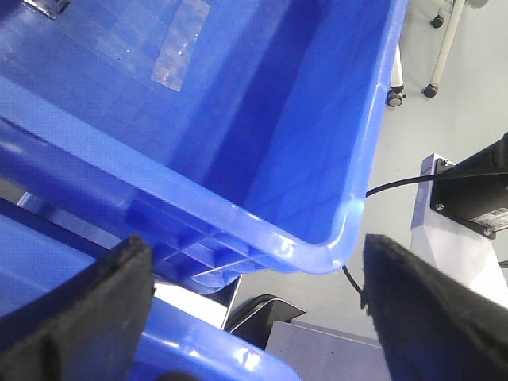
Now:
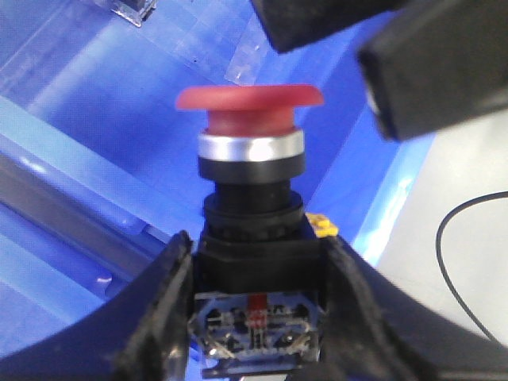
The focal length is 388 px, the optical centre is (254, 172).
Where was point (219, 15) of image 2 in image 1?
[140, 16]
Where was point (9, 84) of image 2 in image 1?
out of view
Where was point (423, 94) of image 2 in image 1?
moved
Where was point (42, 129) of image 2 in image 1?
[27, 102]
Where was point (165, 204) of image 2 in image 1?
[174, 181]
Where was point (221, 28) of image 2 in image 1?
[143, 29]
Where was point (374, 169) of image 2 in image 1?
[332, 153]
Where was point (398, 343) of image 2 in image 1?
on the gripper
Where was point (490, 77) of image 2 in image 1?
out of view
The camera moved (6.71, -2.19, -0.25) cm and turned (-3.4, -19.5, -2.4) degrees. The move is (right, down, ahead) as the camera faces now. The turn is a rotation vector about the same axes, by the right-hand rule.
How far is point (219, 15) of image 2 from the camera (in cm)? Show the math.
In image 1: (140, 16)
Lens distortion: small
With the camera's turn undone = (140, 16) rotated by (3.4, 19.5, 2.4) degrees = (281, -7)
Disparity in x = 281 − 219 = 62 px
Pixels from centre = 281 − 254 = 27 px
Depth = (focal length × move right − pixels from centre × move ahead) ÷ disparity = (388 × 6.71 − 27 × (-0.25)) ÷ 62 = (2603.48 − (-6.75)) ÷ 62 = 2610.23 ÷ 62 = 42.1 cm
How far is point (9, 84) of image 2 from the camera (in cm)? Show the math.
In image 1: out of view, so can't triangulate
Depth ≈ 34.4 cm
